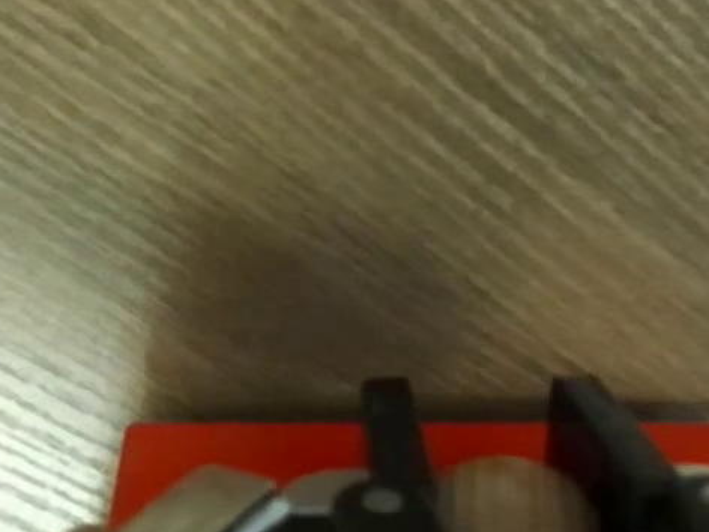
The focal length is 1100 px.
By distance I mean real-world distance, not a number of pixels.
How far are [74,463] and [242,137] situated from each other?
0.249 ft

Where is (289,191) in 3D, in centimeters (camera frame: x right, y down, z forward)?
(-1.1, -1.2, 18.7)

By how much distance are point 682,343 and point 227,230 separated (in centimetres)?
8.6

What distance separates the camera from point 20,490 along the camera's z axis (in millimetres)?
214

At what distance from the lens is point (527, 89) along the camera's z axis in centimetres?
18.0

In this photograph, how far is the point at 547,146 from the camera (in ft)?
0.606

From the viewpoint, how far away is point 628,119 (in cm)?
18.3

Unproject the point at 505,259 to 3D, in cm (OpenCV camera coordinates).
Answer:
(2.6, -0.1, 19.4)

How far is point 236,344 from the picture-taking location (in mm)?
200

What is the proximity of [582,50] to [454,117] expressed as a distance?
0.88 inches

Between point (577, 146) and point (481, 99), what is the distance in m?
0.018

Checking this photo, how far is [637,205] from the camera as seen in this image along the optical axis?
7.49 inches

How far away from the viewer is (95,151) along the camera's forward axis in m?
0.182

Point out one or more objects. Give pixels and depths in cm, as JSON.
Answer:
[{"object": "round wooden knob", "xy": [515, 525], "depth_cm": 14.4}]

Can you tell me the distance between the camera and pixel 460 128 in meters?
0.182

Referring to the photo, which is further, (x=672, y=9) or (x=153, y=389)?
(x=153, y=389)

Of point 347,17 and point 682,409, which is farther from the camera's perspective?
point 682,409

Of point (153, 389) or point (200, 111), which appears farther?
point (153, 389)
